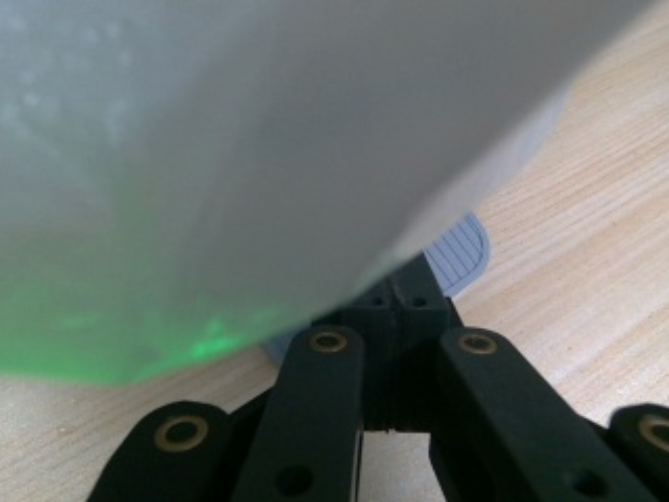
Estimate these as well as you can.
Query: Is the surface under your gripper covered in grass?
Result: No, it looks like wood grain.
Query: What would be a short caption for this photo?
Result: Black gripper beneath a translucent pale object
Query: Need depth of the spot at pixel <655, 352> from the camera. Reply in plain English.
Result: The distance from the camera to the spot at pixel <655, 352> comes out to 0.129m.
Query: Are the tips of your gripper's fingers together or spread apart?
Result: The fingertips are together, or very nearly so.
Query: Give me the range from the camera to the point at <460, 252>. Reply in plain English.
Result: The camera is separated from the point at <460, 252> by 0.137m.
